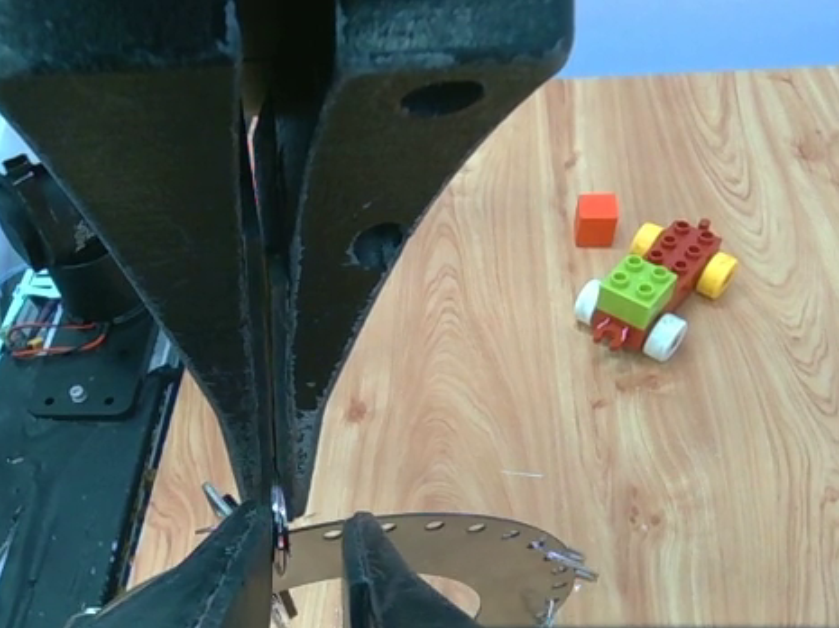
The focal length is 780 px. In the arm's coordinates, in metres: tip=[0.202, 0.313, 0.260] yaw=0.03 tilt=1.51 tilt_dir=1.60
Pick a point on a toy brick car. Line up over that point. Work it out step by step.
Toy brick car: pixel (677, 266)
Where the gripper would land: (305, 518)
Gap right in the image ≈ 0.197 m
Gap up in the image ≈ 0.281 m
Image right, in the arm's axes = (cos(yaw), sin(yaw)) = (cos(0.03), sin(0.03)) = (1.000, 0.030)
Image up, in the arm's axes = (-sin(yaw), cos(yaw)) = (-0.030, 1.000)
Move = gap right × image right + gap up × image up = 0.197 × (1.000, 0.030) + 0.281 × (-0.030, 1.000) = (0.189, 0.287) m
New position = tip + move = (0.202, 0.313) + (0.189, 0.287) = (0.391, 0.600) m
Length of the move = √(0.189² + 0.287²) = 0.344 m
Lined up already (within 0.02 m)? 0.344 ≥ 0.02, so no
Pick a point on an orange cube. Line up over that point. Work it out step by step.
Orange cube: pixel (596, 217)
Where the gripper would land: (305, 518)
Gap right in the image ≈ 0.160 m
Gap up in the image ≈ 0.339 m
Image right, in the arm's axes = (cos(yaw), sin(yaw)) = (cos(0.03), sin(0.03)) = (1.000, 0.030)
Image up, in the arm's axes = (-sin(yaw), cos(yaw)) = (-0.030, 1.000)
Move = gap right × image right + gap up × image up = 0.160 × (1.000, 0.030) + 0.339 × (-0.030, 1.000) = (0.150, 0.344) m
New position = tip + move = (0.202, 0.313) + (0.150, 0.344) = (0.352, 0.657) m
Length of the move = √(0.150² + 0.344²) = 0.375 m
Lined up already (within 0.02 m)? 0.375 ≥ 0.02, so no
